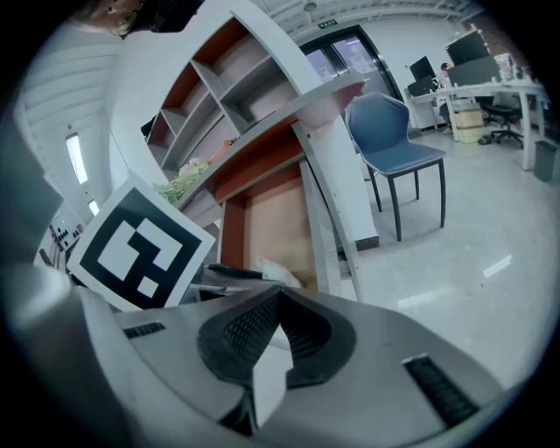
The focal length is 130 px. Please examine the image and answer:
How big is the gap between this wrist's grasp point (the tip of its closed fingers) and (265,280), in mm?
44

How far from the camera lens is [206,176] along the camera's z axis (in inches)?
7.04

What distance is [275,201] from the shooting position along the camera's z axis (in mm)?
263

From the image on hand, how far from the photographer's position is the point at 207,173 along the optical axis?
0.175m

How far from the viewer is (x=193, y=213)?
1.024ft

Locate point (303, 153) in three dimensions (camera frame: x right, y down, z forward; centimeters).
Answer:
(2.9, -9.1, 16.8)

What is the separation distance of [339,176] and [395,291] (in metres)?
0.622

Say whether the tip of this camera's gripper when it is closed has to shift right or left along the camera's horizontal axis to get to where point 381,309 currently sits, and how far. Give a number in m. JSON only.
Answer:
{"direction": "right", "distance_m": 0.063}

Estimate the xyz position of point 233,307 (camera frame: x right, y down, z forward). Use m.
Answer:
(-0.028, 0.051, 0.065)

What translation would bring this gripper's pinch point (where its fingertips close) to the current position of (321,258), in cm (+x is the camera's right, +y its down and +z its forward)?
(4.8, -1.3, 2.3)

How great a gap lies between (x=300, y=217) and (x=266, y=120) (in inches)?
5.90

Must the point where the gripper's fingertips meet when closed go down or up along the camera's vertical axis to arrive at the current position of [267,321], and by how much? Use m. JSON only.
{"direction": "down", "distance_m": 0.021}

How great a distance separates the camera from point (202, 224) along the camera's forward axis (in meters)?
0.333

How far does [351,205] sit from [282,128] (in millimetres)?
570

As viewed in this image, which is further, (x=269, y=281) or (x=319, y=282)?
(x=269, y=281)

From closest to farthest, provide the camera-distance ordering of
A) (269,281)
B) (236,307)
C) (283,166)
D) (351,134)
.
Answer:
(236,307) → (269,281) → (283,166) → (351,134)

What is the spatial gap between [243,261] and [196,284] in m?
0.209

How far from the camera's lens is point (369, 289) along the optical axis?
547mm

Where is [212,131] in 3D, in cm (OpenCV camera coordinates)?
(-36.1, -45.8, 56.0)

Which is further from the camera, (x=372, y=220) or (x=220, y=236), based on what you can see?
(x=372, y=220)

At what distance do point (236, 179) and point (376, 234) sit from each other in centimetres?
76.3

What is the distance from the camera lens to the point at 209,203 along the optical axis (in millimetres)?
274

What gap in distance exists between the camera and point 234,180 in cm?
23.5

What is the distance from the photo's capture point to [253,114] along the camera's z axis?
47.8 centimetres

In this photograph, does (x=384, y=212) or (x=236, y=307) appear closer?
(x=236, y=307)

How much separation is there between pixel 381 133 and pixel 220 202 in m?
1.028

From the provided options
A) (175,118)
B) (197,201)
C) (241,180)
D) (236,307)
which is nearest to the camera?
(236,307)
